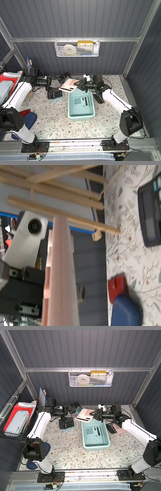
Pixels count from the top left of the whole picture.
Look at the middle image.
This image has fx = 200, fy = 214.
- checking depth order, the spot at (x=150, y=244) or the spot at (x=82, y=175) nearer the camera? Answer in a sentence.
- The spot at (x=150, y=244) is nearer the lens.
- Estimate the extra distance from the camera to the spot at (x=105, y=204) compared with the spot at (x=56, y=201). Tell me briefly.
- Around 0.196 metres deeper.
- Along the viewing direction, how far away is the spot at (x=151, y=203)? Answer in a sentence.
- It's 0.413 metres away.
